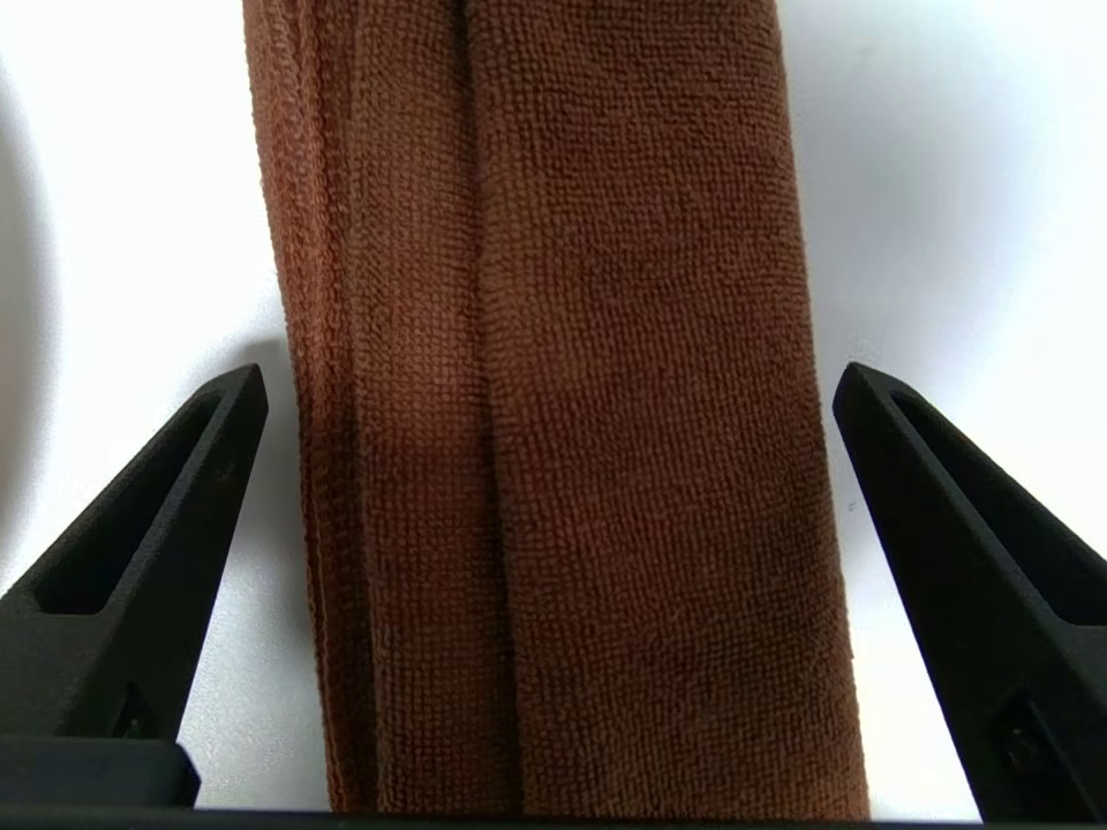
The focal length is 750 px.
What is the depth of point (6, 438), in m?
0.134
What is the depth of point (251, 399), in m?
0.121
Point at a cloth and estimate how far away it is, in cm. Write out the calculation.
Location: (570, 461)
Edge pixels: (301, 437), (815, 380)
Size in pixels = √((815 − 301)² + (437 − 380)²) = 517 px
True size ≈ 7.9 cm
Depth = focal length × true size / size in pixels = 750 × 7.9 / 517 = 11.5 cm
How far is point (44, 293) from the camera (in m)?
0.135
